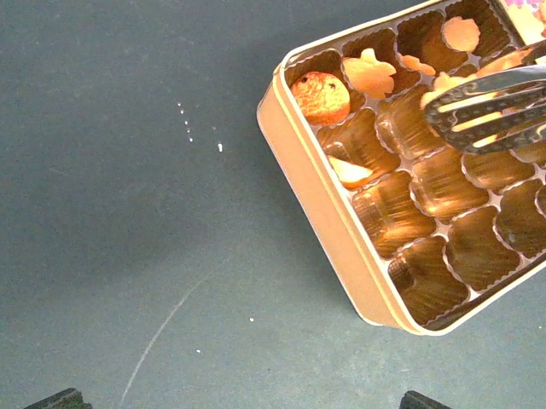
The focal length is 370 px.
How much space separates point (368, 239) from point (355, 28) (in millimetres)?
129

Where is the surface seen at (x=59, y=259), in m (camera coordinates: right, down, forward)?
(-0.129, 0.033, 0.213)

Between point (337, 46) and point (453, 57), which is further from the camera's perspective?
point (453, 57)

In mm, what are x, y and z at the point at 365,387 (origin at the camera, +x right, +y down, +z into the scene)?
(60, 120, 247)

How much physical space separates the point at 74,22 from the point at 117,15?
2.9cm

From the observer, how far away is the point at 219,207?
0.804 feet

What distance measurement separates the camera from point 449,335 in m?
0.270

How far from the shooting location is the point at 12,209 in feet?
0.693

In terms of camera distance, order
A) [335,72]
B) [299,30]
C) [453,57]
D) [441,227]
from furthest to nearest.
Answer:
[299,30], [453,57], [335,72], [441,227]

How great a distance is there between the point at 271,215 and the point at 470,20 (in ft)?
0.668

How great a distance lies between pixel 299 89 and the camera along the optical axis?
0.808ft

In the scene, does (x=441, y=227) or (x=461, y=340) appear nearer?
(x=441, y=227)

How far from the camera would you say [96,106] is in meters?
0.237

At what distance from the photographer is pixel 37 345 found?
201 mm

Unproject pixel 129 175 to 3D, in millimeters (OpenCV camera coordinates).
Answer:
(-93, -18, 233)

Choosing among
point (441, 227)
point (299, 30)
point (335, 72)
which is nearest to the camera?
point (441, 227)

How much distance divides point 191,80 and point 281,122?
76mm

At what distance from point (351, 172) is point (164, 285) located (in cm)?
13.4

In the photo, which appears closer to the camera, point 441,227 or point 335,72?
point 441,227

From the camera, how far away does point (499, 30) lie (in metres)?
0.278

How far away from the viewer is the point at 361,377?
248 millimetres

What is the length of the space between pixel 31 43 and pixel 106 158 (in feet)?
0.310

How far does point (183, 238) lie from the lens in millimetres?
235
